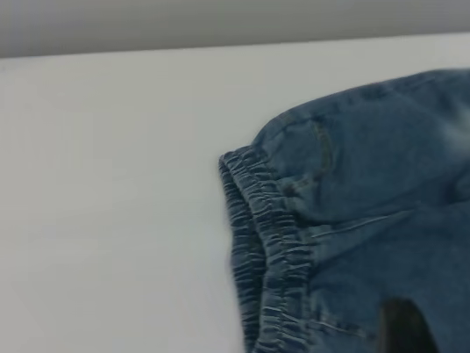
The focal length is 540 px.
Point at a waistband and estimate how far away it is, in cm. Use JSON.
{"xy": [272, 262], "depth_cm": 48.4}
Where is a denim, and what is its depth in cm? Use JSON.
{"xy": [412, 188], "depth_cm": 55.8}
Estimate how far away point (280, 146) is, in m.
0.581
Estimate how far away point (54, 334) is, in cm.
46.8
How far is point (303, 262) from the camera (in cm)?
49.0
